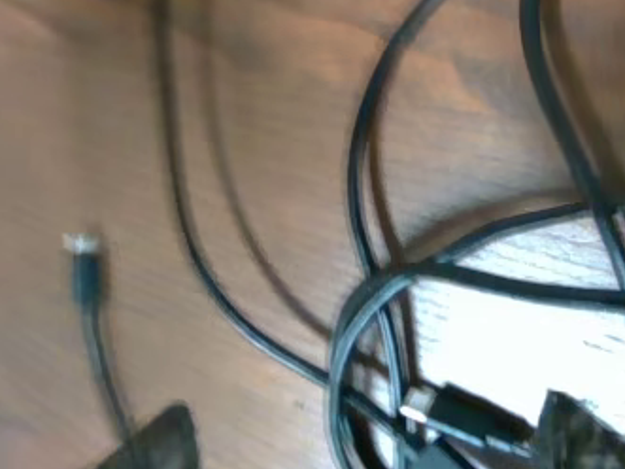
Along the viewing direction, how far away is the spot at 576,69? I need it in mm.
Depth: 143 mm.
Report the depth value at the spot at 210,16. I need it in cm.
I'd say 20.2 cm.
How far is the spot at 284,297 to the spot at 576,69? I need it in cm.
Approximately 11.3 cm.
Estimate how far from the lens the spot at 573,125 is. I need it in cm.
Depth: 14.5 cm.
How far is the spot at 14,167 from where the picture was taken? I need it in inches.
I'd say 10.9 in.
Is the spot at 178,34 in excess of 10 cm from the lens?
Yes.
